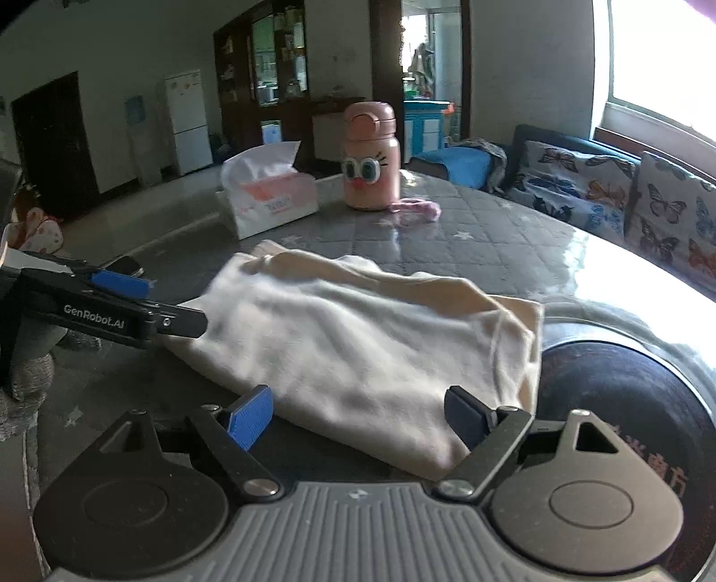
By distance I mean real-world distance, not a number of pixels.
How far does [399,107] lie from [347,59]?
617 mm

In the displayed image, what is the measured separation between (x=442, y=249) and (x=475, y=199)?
20.0 centimetres

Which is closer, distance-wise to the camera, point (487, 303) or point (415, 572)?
point (415, 572)

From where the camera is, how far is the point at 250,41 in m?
3.162

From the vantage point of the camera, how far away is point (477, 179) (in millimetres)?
1415

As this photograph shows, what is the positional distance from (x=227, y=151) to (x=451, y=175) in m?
3.730

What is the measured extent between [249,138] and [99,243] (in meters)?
2.292

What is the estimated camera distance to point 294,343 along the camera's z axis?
21.8 centimetres

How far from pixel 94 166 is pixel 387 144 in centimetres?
480.2

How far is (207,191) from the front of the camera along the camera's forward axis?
313.9 centimetres

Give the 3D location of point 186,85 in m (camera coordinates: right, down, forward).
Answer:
(-2.224, -2.919, 3.169)

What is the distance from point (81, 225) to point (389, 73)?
12.525 ft

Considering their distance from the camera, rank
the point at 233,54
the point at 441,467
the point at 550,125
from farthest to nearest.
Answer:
the point at 233,54 → the point at 550,125 → the point at 441,467

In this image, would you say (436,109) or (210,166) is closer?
(436,109)

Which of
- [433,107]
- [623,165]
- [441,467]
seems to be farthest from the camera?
[433,107]

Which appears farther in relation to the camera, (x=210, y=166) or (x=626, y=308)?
(x=210, y=166)

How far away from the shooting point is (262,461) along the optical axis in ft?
0.568

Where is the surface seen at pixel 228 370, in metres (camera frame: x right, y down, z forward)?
(-0.084, 0.039, 0.202)

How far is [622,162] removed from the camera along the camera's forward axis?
1.090 meters

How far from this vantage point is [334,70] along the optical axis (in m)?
2.320

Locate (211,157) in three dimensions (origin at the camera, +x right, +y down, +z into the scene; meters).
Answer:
(-1.984, -2.072, 3.876)

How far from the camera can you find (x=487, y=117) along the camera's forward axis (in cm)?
169.3

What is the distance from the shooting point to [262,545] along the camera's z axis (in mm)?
41
